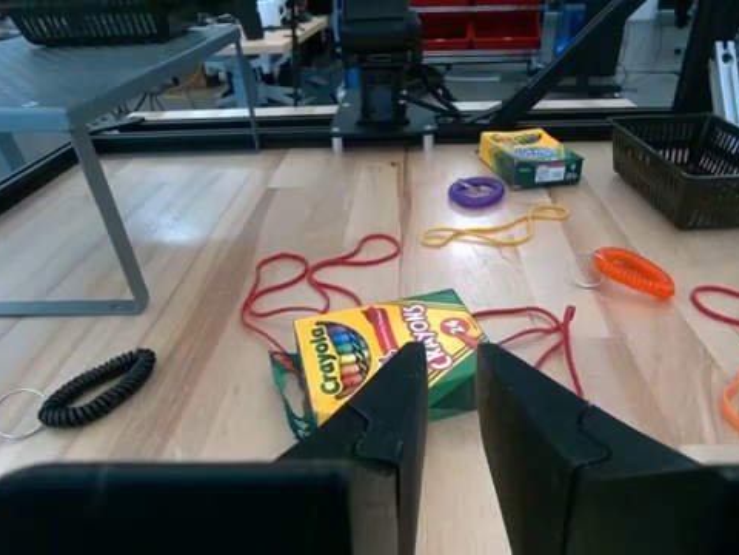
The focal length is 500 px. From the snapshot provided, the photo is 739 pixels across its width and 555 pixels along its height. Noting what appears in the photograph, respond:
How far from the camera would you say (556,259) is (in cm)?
36.8

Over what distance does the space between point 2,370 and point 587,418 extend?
351 mm

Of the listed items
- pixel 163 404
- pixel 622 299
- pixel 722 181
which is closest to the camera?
pixel 163 404

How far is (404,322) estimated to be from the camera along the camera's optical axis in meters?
0.28

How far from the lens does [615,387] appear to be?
26.0 centimetres

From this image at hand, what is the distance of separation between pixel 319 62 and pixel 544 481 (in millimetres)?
2511

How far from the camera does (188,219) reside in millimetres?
469

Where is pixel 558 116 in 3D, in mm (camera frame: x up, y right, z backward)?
(199, 234, -602)

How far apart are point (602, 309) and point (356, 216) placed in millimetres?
224

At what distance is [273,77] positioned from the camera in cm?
229.1

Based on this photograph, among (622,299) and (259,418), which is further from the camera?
(622,299)

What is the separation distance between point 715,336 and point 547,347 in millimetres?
104

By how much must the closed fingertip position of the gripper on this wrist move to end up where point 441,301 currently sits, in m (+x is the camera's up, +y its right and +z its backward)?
(0.006, 0.024, -0.180)

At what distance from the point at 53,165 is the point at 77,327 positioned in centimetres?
32.2

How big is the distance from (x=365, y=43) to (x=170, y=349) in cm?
38.1

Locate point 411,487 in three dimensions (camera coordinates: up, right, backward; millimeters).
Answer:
(-32, 6, -74)

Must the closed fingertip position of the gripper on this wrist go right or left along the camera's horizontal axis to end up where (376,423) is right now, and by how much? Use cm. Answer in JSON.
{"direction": "left", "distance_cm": 1.7}

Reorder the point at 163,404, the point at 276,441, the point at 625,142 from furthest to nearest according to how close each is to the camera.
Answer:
the point at 625,142 > the point at 163,404 > the point at 276,441

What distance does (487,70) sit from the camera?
11.523 feet

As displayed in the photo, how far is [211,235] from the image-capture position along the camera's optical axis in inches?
17.29

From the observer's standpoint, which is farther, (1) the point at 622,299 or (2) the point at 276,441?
(1) the point at 622,299

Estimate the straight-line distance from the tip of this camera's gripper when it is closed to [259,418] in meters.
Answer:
0.18

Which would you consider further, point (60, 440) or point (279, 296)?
point (279, 296)

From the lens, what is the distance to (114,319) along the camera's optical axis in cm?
34.8

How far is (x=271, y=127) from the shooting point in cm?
62.8

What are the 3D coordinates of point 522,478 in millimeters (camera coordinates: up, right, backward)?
(-31, 23, -74)

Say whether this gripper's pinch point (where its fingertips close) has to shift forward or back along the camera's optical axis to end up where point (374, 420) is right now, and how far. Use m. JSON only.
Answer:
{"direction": "back", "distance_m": 0.038}
